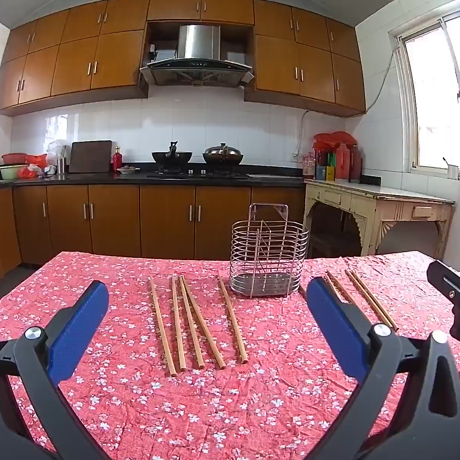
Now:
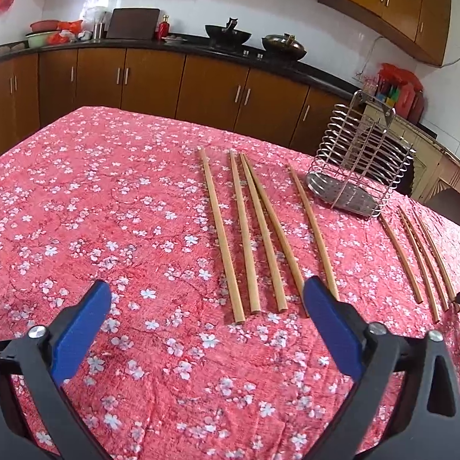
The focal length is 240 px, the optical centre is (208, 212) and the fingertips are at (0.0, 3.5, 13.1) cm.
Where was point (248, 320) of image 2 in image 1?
[179, 374]
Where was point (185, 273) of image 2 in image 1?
[141, 355]
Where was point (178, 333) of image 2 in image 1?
[138, 383]
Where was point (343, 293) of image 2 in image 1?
[253, 352]
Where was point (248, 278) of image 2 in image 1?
[179, 353]
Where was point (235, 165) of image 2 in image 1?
[175, 286]
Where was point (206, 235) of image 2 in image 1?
[154, 334]
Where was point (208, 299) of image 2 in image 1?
[155, 366]
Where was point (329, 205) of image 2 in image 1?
[249, 296]
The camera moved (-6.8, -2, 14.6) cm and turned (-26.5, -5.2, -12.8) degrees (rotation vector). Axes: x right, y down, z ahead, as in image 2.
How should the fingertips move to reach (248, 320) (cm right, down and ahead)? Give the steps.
In image 1: (179, 374)
Lens distortion: too large to triangulate
Estimated depth ~ 16.1 cm
Right of the camera ~ 2.9 cm
Down from the camera ~ 7.9 cm
Offset = (right, down, depth) - fingertips = (2.9, 7.9, 16.1) - (0.0, 3.5, 13.1) = (2.9, 4.4, 3.0) cm
Between the fingers? no
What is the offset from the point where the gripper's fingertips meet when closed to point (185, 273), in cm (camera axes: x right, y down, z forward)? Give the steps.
In image 1: (141, 355)
Lens distortion: too large to triangulate
Estimated depth ~ 18.2 cm
Right of the camera ~ -1.8 cm
Down from the camera ~ 4.8 cm
Offset = (right, down, depth) - fingertips = (-1.8, 4.8, 18.2) - (0.0, 3.5, 13.1) = (-1.8, 1.3, 5.1) cm
Between the fingers? no
